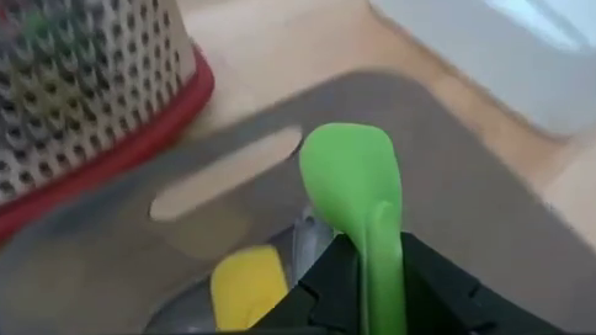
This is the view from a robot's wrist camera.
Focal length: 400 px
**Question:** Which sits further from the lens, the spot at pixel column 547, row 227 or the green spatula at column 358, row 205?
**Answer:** The spot at pixel column 547, row 227.

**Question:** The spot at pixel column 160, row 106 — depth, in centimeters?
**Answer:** 19.3 centimeters.

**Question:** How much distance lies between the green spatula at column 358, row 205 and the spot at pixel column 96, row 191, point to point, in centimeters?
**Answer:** 13.2 centimeters.

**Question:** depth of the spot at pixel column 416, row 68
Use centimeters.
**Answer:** 26.3 centimeters.

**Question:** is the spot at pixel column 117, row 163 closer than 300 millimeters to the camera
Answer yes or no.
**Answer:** Yes.

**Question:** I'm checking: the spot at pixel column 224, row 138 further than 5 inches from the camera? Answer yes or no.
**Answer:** Yes.

